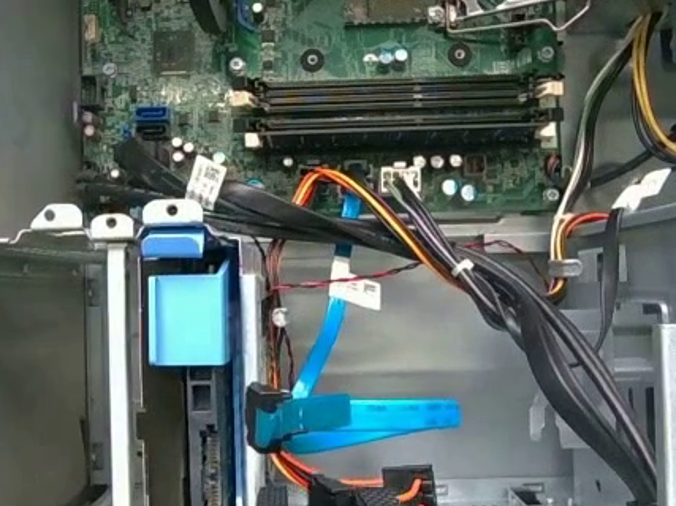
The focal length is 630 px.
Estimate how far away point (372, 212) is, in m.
0.275
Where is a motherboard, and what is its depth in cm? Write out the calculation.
Pixel: (266, 38)
Endpoints: (83, 52), (559, 52)
Size in pixels = 559 - 83 = 476 px
True size ~ 24.4 cm
Depth = focal length * true size / size in pixels = 630 * 24.4 / 476 = 32.3 cm
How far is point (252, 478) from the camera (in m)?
0.190
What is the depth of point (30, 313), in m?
0.268
